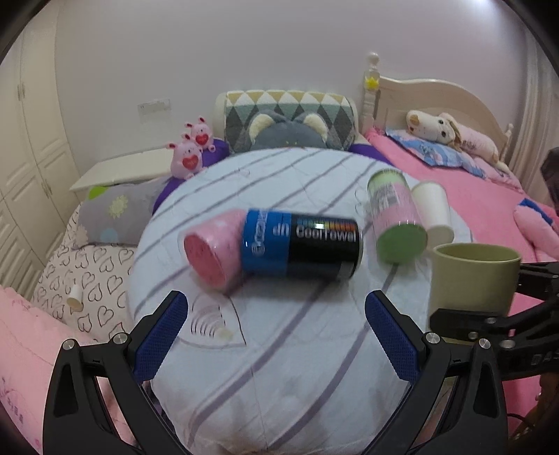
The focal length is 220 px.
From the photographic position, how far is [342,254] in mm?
182

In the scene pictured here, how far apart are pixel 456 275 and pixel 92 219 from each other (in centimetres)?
121.3

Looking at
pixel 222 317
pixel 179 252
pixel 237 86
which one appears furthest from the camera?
pixel 237 86

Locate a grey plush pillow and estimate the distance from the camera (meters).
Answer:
[290, 133], 0.856 meters

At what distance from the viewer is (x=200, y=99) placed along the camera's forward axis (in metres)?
1.010

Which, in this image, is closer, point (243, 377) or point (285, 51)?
point (243, 377)

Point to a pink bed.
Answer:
(472,196)

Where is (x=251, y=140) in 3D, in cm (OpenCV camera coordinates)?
(-10.4, -39.4, 89.9)

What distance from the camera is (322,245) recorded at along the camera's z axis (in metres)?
0.183

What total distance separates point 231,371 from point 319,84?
1265mm

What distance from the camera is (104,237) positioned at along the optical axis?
782 mm

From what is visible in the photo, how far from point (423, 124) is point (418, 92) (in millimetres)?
281

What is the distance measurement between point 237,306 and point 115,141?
61.86 inches

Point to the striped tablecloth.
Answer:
[280, 368]

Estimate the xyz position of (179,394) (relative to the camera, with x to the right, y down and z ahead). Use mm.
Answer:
(-76, 131, 123)

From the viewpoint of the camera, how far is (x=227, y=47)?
2.665 ft

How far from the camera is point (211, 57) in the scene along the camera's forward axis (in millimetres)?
844

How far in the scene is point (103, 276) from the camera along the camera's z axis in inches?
26.44

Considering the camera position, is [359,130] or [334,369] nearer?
[334,369]

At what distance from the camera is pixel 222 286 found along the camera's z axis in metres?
0.189
